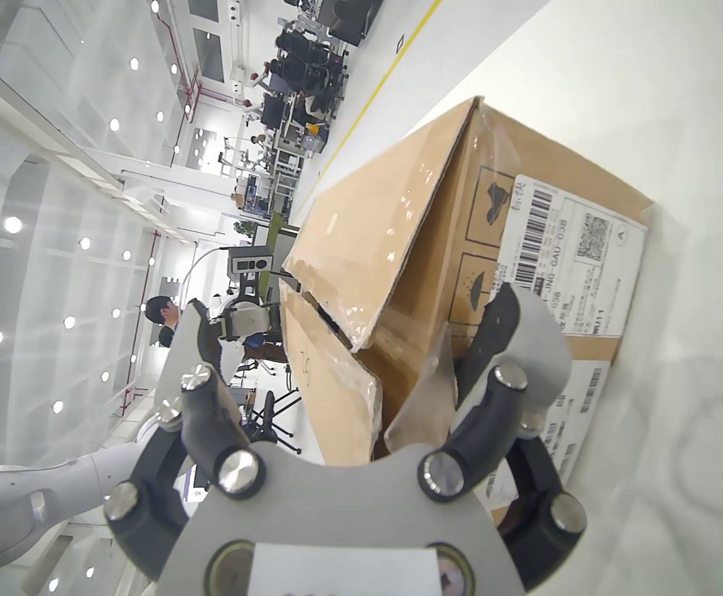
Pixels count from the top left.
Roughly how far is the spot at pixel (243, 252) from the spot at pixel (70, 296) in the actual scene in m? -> A straight line from the spot at pixel (243, 252) to the spot at pixel (70, 296) would be 5.48 m long.
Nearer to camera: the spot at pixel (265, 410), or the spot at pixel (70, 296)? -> Of the spot at pixel (265, 410) and the spot at pixel (70, 296), the lower depth value goes to the spot at pixel (265, 410).
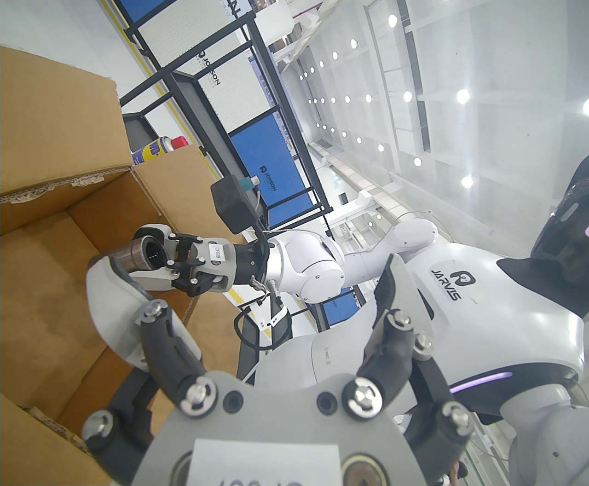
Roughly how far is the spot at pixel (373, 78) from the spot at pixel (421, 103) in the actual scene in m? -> A straight line from the spot at pixel (373, 78) to the spot at pixel (421, 103) would be 1.43 m long.
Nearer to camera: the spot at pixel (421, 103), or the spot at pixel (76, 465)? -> Of the spot at pixel (421, 103) and the spot at pixel (76, 465), the lower depth value goes to the spot at pixel (76, 465).
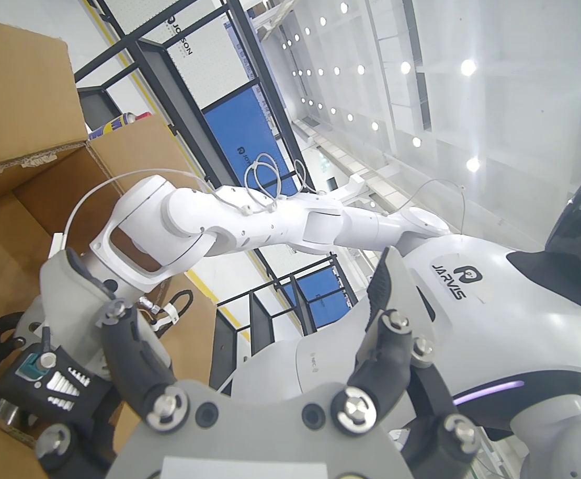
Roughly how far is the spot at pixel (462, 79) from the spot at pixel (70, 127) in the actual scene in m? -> A straight line from the spot at pixel (462, 79) to the spot at pixel (70, 127) would be 5.90 m long.
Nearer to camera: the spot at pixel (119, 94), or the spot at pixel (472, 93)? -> Of the spot at pixel (119, 94) and the spot at pixel (472, 93), the lower depth value goes to the spot at pixel (119, 94).
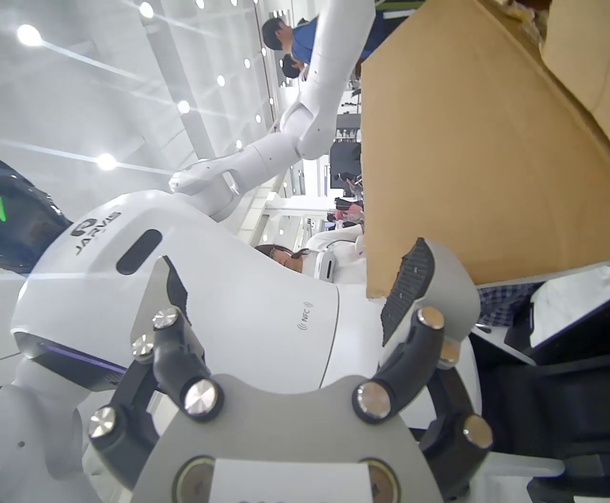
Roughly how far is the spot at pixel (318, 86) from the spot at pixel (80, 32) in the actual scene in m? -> A straight line from the spot at pixel (318, 86) to the spot at pixel (80, 32) would be 4.12 m long.
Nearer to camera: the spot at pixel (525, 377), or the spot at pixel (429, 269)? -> Of the spot at pixel (525, 377) and the spot at pixel (429, 269), the lower depth value goes to the spot at pixel (429, 269).
